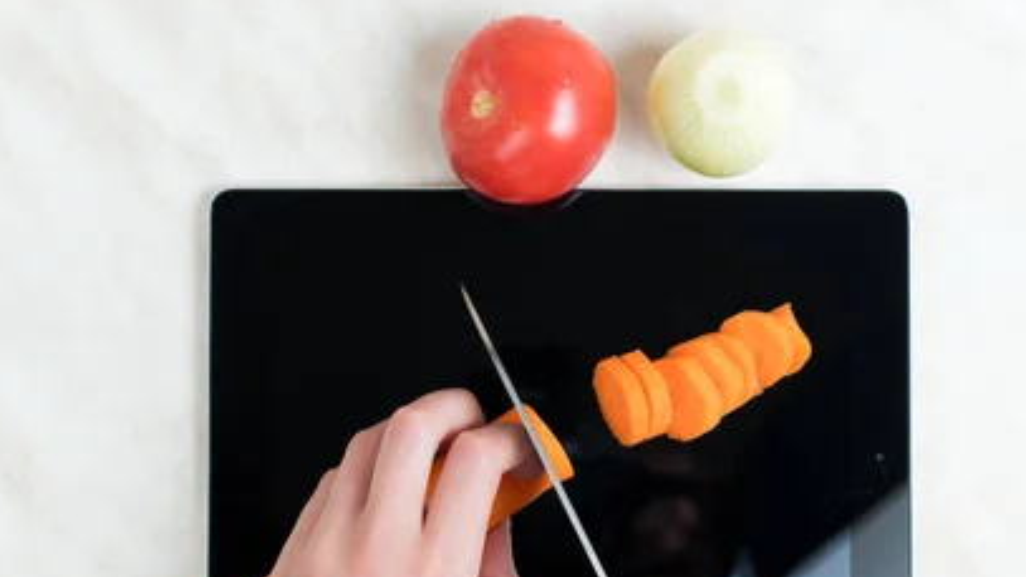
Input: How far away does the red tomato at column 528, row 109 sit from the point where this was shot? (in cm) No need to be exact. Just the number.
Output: 59
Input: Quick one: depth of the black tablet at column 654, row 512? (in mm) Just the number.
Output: 629
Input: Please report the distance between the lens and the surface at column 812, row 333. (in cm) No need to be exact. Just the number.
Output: 63
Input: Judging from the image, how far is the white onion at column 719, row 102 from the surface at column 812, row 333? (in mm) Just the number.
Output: 91
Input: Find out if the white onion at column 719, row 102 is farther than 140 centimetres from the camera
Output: no
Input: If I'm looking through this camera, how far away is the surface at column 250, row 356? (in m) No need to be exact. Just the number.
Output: 0.63
